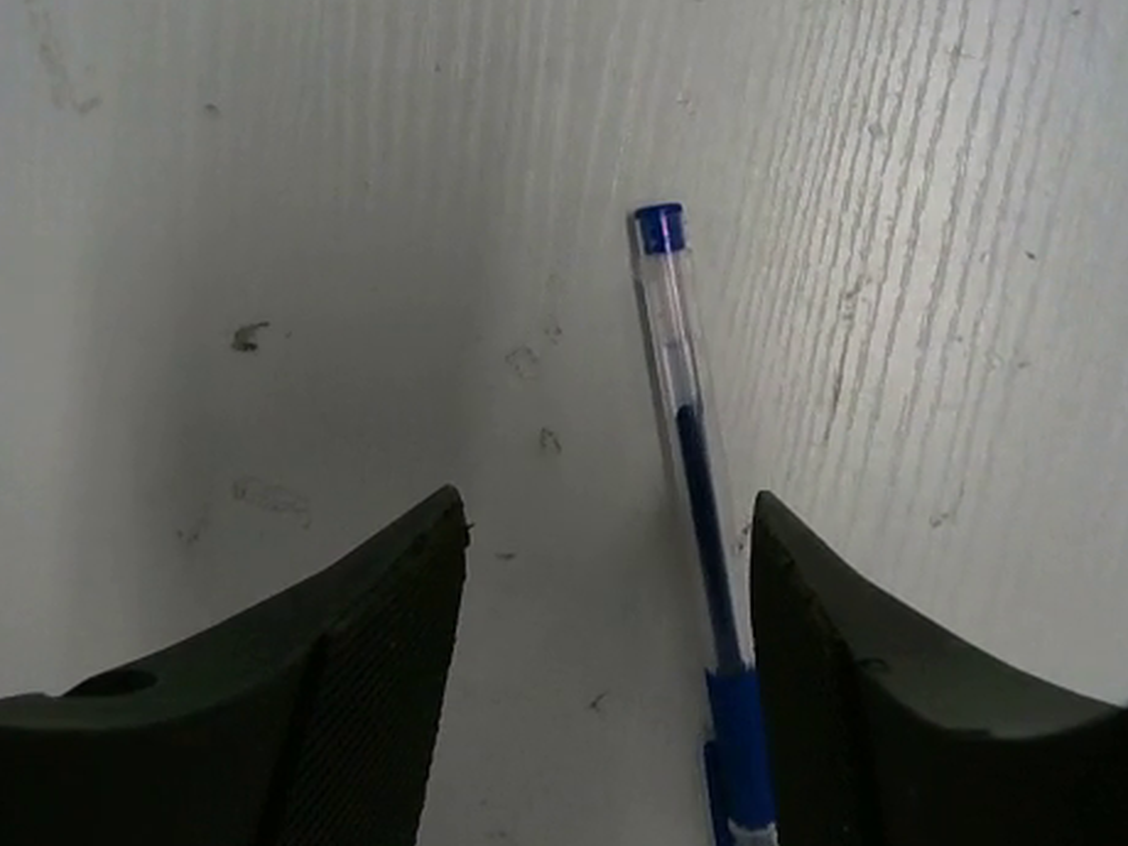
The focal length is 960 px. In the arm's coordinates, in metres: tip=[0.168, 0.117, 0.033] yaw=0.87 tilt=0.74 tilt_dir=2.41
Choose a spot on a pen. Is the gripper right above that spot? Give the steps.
Pen: pixel (736, 749)
Where the gripper would land: (604, 478)
Gap right in the image: about 0.024 m
Gap up in the image: about -0.049 m
Image right, in the arm's axes = (cos(yaw), sin(yaw)) = (cos(0.87), sin(0.87)) = (0.645, 0.764)
Image up, in the arm's axes = (-sin(yaw), cos(yaw)) = (-0.764, 0.645)
Move = gap right * image right + gap up * image up = 0.024 * (0.645, 0.764) + (-0.049) * (-0.764, 0.645) = (0.053, -0.013) m
Target = tip + move = (0.168, 0.117) + (0.053, -0.013) = (0.221, 0.104) m
Length of the move = sqrt(0.053^2 + (-0.013)^2) = 0.055 m
Lined up (within 0.02 m)? 0.055 >= 0.02, so no
